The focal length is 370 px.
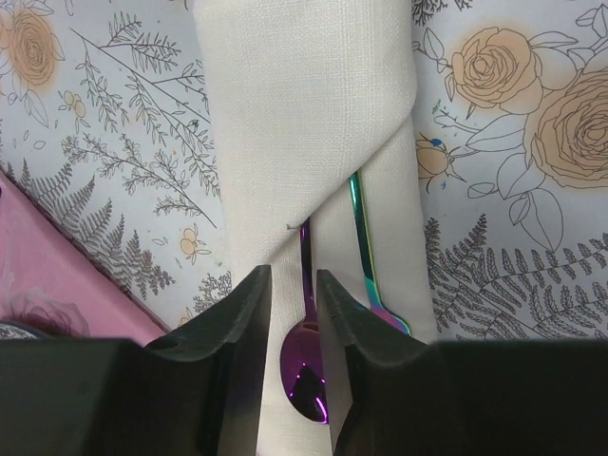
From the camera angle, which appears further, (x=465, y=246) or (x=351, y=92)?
(x=465, y=246)

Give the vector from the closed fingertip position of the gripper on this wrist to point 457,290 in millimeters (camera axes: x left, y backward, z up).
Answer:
(-71, -11, -7)

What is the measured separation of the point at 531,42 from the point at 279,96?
0.291 ft

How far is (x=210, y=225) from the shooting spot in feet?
0.671

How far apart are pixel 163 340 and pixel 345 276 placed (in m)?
0.091

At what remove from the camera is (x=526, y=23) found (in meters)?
0.126

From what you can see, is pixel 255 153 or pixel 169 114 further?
pixel 169 114

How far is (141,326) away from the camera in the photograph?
0.781ft

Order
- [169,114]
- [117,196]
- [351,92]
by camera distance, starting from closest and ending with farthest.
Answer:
[351,92]
[169,114]
[117,196]

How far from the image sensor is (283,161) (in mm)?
139

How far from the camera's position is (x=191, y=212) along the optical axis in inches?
8.17

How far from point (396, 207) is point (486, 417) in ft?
0.377

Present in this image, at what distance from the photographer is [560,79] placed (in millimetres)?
126

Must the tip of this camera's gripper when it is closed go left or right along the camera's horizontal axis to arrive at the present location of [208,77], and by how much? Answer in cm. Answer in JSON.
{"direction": "left", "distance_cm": 3.4}

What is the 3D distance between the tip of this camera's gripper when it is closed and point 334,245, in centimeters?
2.1

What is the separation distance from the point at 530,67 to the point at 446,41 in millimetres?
30

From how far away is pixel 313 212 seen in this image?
0.147 meters

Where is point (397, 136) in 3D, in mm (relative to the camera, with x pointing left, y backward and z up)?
(-36, -131, 33)

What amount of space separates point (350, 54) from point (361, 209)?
54mm

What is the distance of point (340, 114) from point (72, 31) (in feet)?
0.579

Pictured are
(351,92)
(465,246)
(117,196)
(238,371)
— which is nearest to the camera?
(238,371)

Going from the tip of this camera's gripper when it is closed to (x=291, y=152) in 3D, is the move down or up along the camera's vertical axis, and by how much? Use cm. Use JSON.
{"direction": "up", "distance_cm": 4.7}

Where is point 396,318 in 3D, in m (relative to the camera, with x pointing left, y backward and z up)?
(-0.041, -0.154, -0.036)

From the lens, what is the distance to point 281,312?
0.551 ft

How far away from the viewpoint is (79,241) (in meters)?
0.254

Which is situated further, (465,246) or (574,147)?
(465,246)

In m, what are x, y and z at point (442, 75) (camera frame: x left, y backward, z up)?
(-0.055, -0.140, 0.059)
